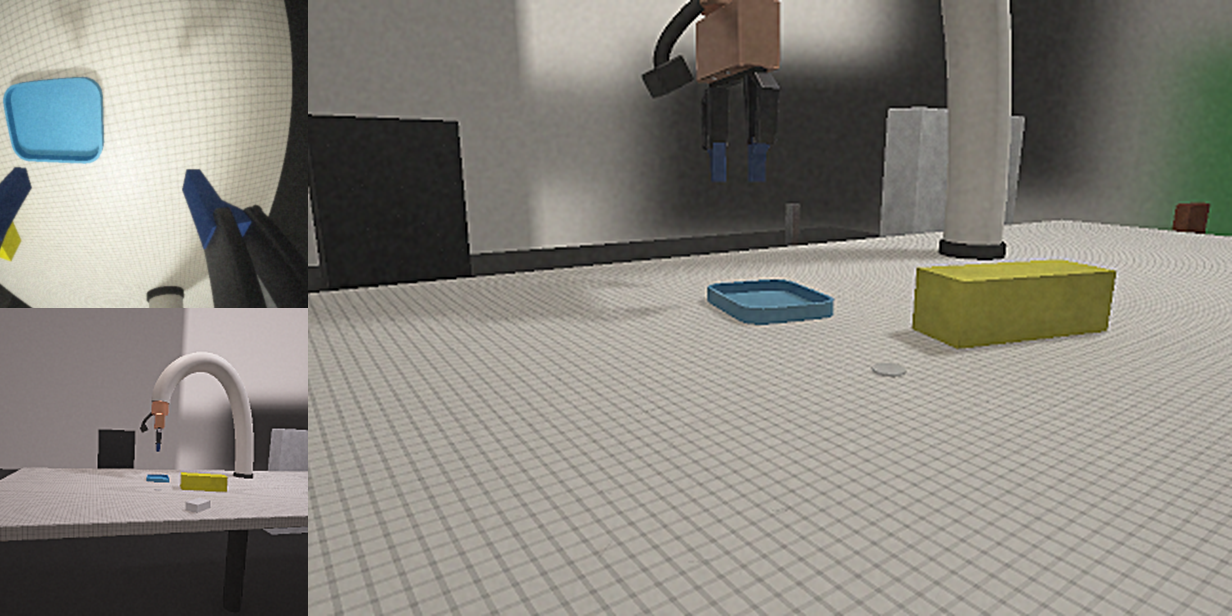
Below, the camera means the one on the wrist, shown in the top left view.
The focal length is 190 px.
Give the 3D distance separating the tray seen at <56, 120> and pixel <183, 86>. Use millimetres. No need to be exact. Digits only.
131
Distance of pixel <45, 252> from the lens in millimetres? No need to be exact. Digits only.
285
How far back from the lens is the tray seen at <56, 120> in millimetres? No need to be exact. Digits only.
178
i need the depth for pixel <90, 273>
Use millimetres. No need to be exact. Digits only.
321
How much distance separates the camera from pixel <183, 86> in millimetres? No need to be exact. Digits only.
177
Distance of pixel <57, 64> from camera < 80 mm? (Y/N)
N
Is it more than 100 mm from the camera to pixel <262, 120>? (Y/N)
Y
